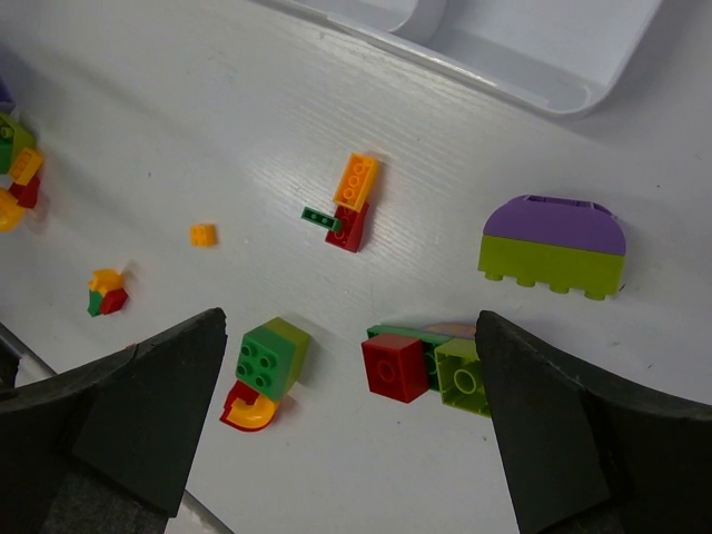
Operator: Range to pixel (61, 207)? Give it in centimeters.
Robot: 41.6
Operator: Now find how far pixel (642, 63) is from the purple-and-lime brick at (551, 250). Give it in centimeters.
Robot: 9.6
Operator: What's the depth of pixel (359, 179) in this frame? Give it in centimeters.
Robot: 26.2
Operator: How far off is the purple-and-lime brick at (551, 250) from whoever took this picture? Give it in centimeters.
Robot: 20.6
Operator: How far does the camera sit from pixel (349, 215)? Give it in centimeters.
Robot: 26.8
